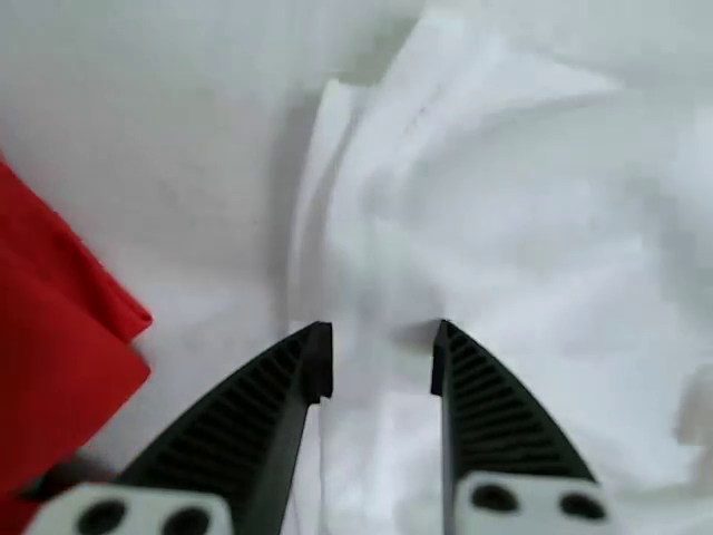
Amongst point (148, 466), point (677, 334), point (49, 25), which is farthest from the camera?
point (677, 334)

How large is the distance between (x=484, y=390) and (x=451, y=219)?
4.5 cm

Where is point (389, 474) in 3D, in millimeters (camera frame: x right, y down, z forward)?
(10, 61, 147)

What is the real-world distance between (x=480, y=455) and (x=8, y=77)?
0.434ft

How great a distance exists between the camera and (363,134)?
121mm

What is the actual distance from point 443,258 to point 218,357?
68 millimetres

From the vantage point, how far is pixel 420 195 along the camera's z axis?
0.12 m

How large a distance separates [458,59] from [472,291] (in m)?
0.06

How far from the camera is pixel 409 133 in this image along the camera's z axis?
12.2 cm

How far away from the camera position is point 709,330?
0.14 m

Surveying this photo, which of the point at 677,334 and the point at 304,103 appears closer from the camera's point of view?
the point at 304,103

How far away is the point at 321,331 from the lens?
0.12 meters

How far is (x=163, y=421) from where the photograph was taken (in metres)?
0.15

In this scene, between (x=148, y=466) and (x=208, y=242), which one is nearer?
(x=148, y=466)

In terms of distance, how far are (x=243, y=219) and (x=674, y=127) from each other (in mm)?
110

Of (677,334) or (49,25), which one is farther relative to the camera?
(677,334)

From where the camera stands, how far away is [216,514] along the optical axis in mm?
71

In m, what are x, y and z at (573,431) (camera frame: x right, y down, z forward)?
(0.065, 0.049, 0.151)

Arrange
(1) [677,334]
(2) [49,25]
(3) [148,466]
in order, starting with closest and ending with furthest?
1. (3) [148,466]
2. (2) [49,25]
3. (1) [677,334]

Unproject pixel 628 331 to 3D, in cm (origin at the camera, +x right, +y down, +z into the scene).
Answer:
(7.6, 1.8, 14.1)

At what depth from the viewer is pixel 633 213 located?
0.427ft

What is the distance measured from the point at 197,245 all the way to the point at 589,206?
3.99 inches

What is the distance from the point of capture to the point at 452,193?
125 mm
